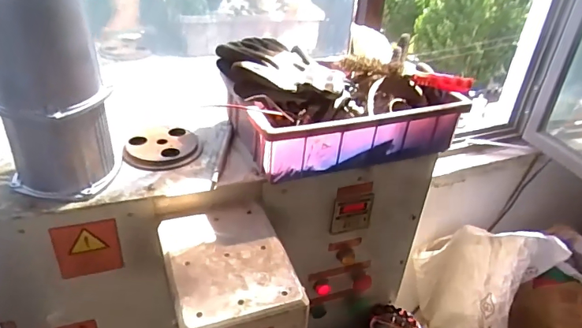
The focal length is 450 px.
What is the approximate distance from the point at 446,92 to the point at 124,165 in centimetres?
53.6

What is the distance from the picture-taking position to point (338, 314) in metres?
0.93

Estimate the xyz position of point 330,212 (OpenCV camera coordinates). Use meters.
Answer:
(0.068, 0.083, 0.771)

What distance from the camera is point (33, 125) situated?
547 millimetres

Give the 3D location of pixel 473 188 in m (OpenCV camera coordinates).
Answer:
(0.569, 0.077, 1.412)

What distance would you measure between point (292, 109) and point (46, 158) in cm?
34.2

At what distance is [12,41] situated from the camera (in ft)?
1.64

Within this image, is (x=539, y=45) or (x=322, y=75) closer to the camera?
(x=322, y=75)

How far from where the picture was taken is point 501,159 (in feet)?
4.52

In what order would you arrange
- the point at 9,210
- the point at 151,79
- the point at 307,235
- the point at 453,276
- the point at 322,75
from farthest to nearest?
1. the point at 453,276
2. the point at 151,79
3. the point at 307,235
4. the point at 322,75
5. the point at 9,210

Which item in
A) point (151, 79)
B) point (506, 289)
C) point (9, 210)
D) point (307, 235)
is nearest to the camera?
point (9, 210)

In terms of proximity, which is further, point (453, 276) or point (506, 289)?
point (453, 276)

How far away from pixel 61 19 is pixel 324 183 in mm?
429

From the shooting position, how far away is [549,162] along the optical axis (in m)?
1.37

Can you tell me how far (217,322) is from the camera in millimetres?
510

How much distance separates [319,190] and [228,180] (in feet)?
0.51

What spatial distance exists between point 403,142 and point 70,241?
517 millimetres

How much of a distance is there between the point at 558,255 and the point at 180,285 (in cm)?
115.6

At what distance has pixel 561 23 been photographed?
1246 millimetres

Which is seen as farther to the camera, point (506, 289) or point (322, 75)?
point (506, 289)

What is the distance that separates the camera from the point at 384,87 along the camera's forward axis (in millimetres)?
777

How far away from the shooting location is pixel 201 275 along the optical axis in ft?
1.84

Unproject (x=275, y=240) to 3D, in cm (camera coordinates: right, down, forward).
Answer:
(-2.1, 10.5, 62.7)
